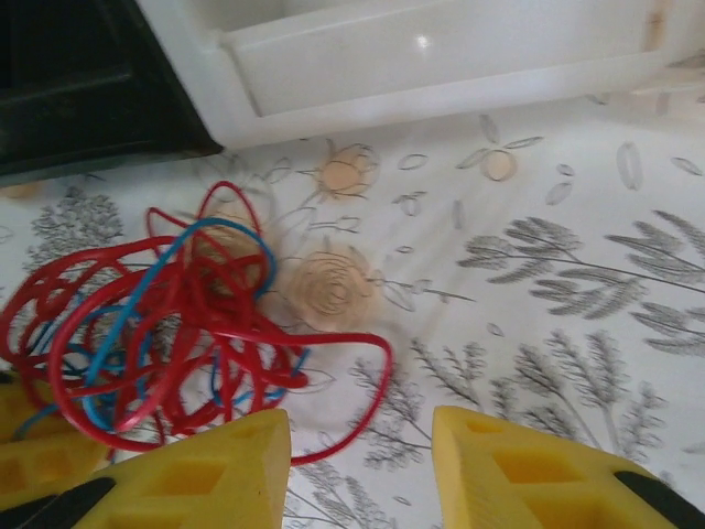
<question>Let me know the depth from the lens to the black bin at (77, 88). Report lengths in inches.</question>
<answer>Close to 4.5 inches.</answer>
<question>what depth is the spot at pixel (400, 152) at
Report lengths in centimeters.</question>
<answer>About 13.6 centimeters.</answer>
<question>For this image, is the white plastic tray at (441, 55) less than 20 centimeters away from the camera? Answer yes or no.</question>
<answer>yes</answer>
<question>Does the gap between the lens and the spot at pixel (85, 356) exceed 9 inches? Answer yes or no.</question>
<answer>no</answer>
